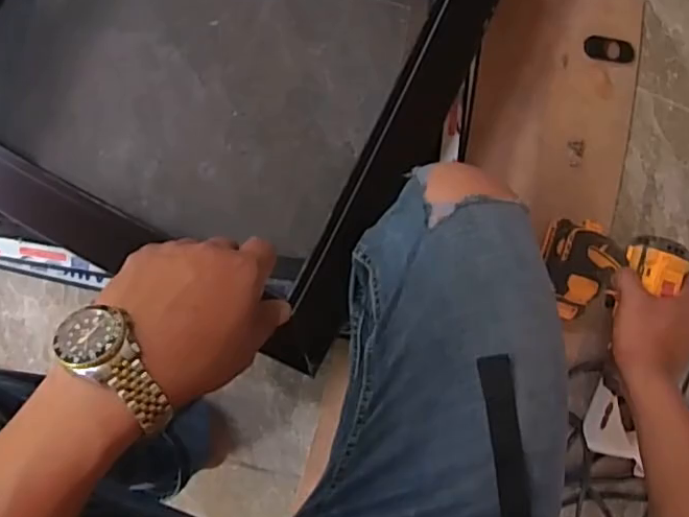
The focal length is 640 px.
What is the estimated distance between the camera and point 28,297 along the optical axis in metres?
0.727

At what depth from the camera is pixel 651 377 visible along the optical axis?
1.626 feet

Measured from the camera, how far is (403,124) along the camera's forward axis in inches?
25.06

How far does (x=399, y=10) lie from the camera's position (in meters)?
0.719

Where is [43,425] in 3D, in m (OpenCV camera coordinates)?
(-0.145, 0.087, 0.285)

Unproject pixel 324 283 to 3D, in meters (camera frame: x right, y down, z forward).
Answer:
(-0.020, 0.025, 0.643)

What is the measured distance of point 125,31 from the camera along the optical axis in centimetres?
70.0

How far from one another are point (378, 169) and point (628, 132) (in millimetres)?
375

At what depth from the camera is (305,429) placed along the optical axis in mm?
782

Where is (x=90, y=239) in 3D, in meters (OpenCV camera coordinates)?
(-0.260, -0.016, 0.623)

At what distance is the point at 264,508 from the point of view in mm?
800

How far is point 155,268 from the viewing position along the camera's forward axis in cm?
34.7

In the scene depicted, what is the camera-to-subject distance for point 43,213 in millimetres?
604
